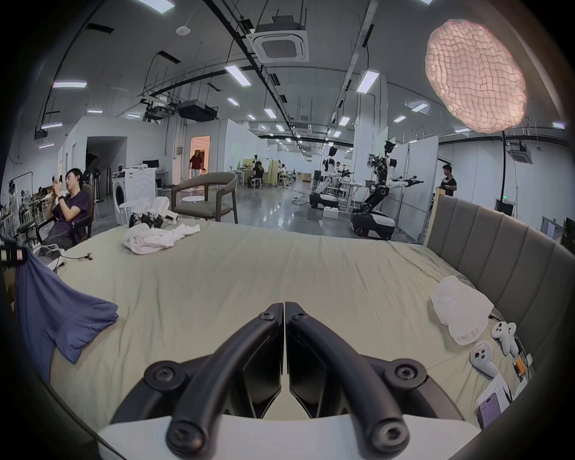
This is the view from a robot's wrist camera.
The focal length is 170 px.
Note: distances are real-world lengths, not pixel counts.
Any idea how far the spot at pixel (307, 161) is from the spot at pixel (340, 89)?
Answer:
343 cm
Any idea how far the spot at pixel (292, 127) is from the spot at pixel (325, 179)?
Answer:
471 cm
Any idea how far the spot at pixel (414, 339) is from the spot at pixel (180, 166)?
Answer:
843 cm
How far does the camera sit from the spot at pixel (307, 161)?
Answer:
700 cm
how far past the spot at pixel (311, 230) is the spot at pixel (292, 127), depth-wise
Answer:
435 cm
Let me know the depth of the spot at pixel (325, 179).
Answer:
386 cm
